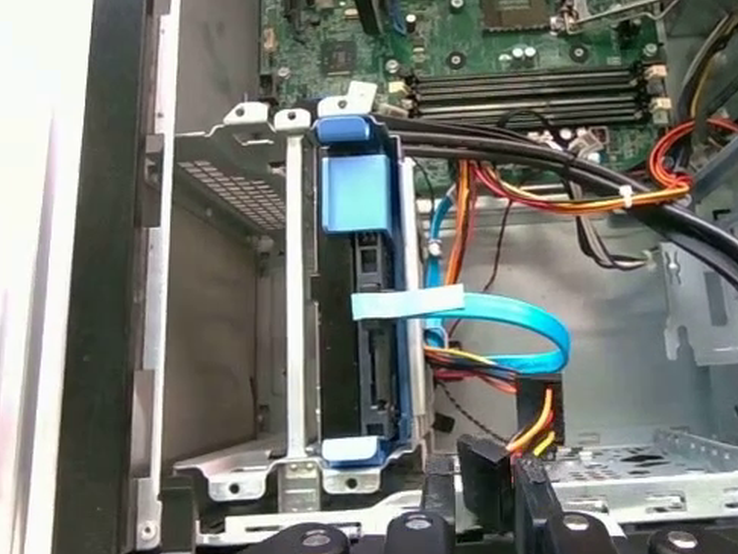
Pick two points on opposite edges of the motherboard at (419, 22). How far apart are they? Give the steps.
True span ≈ 24.4 cm
Opposite edges: (263, 22), (656, 22)
Span in pixels = 656 - 263 = 393 px
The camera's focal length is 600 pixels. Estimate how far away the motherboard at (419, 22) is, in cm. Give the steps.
Distance from the camera = focal length × true span / span in pixels = 600 × 24.4 / 393 = 37.3 cm
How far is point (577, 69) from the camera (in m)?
0.36
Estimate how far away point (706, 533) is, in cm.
10.8
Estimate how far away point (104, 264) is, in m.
0.18
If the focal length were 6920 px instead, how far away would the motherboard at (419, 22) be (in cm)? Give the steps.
Distance from the camera = focal length × true span / span in pixels = 6920 × 24.4 / 393 = 429.6 cm
